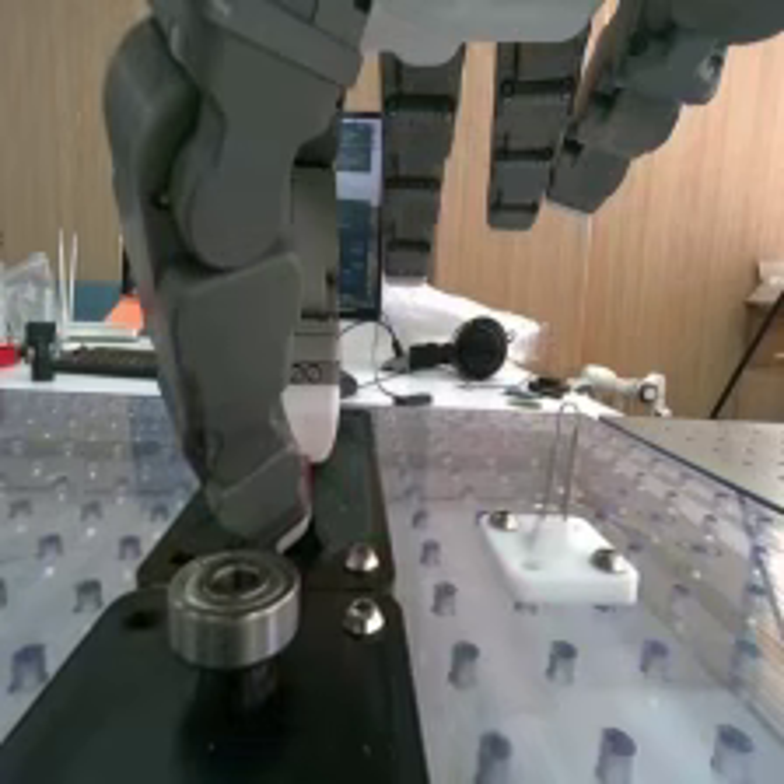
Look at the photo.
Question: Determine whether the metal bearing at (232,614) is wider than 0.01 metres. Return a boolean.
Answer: True

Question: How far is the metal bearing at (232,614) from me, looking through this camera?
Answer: 8.1 centimetres

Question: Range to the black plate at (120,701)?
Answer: 8.5 centimetres

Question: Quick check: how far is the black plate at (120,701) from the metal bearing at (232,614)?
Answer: 2.5 centimetres

